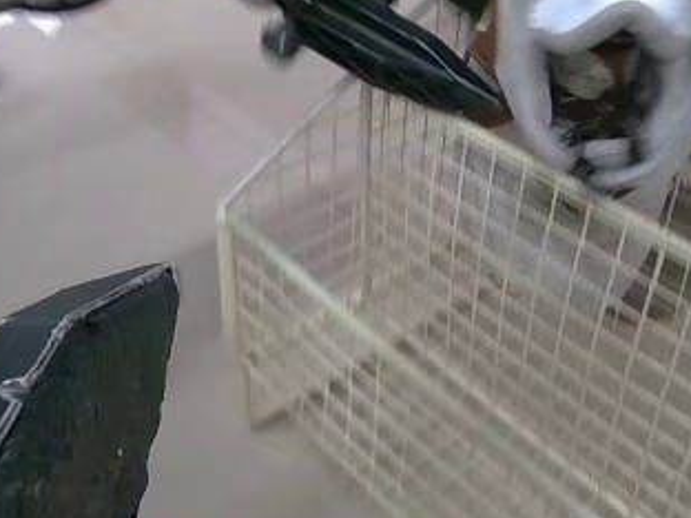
Prompt: Estimate, in the real 3D scene, the distance from point <658, 85> to point <251, 472>. Reply in plain English.
Response: The distance separating point <658, 85> and point <251, 472> is roughly 8.2 inches.

Prompt: At what distance from the camera does point <559, 5> appear? Reply in plain English.
Response: In camera coordinates, point <559, 5> has a depth of 8.3 inches.

Prompt: Is point <543, 430> more distant from the camera than 24 inches? True or false?
Response: False.

Prompt: Give the 3D distance separating point <481, 441> and point <131, 297>. Reply in plain English.
Response: Between point <481, 441> and point <131, 297>, the distance is 10.7 inches.

Prompt: What is the depth value of point <251, 472>? Reply in plain English.
Response: Point <251, 472> is at a depth of 13.2 inches.

Prompt: For my depth test, please say which of point <658, 85> and point <481, 441> is the farther object. Reply in plain English.
Response: From the camera's viewpoint, the farther of point <658, 85> and point <481, 441> is point <481, 441>.

Prompt: For this image, determine the depth of point <526, 348>. Reply in plain English.
Response: The range from the camera to point <526, 348> is 14.7 inches.

Prompt: Does point <131, 297> fall at a range of less than 2 inches from the camera? True or false?
Response: False.

